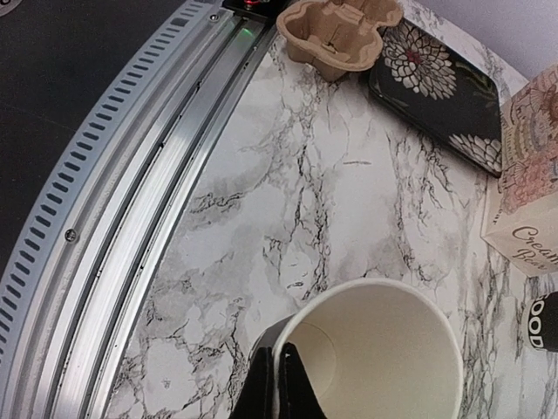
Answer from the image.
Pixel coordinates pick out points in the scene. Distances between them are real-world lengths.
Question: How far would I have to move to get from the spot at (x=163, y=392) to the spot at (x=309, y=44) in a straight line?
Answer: 0.310 m.

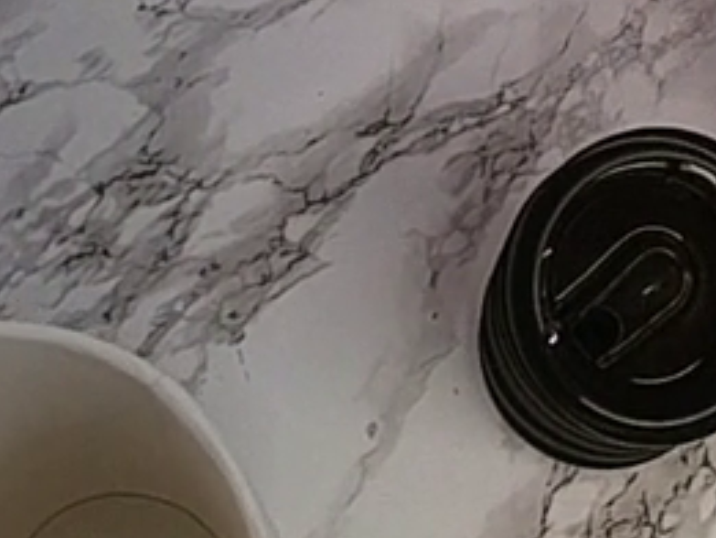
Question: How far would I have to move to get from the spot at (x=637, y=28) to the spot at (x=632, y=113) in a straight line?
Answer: 0.044 m.

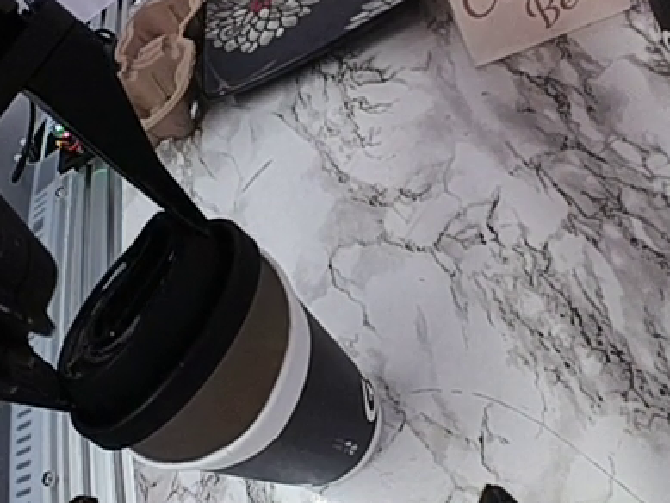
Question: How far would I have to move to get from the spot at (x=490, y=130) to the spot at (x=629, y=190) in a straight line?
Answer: 0.090 m.

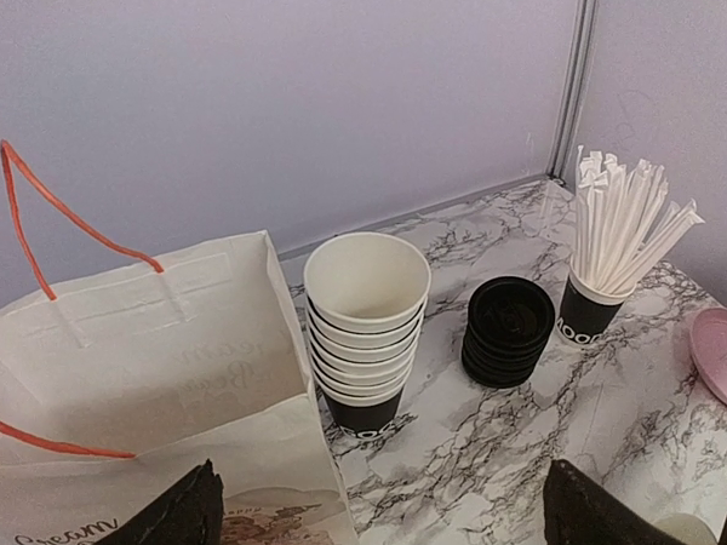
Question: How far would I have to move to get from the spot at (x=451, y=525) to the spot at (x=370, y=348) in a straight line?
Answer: 0.205 m.

